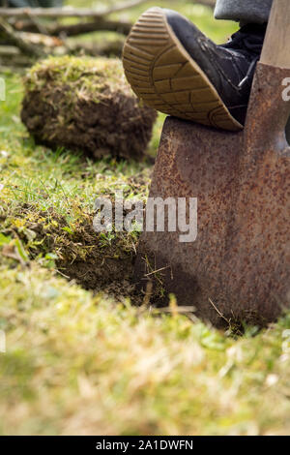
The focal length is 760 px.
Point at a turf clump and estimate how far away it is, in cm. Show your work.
Position in the image: (86, 107)
Endpoints: (25, 83), (151, 135)
Size in pixels = sqrt((151 - 25)^2 + (135 - 83)^2) = 136 px
Physical size: about 22.6 cm
Depth = focal length * physical size / size in pixels = 760 * 22.6 / 136 = 126.3 cm
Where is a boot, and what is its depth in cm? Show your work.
Position in the image: (191, 69)
Endpoints: (125, 45), (249, 89)
Size in pixels = sqrt((249 - 125)^2 + (89 - 45)^2) = 132 px
Physical size: about 14.1 cm
Depth = focal length * physical size / size in pixels = 760 * 14.1 / 132 = 81.2 cm
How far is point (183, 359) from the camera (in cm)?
70.3
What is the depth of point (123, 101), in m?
1.260
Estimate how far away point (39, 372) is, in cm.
67.0
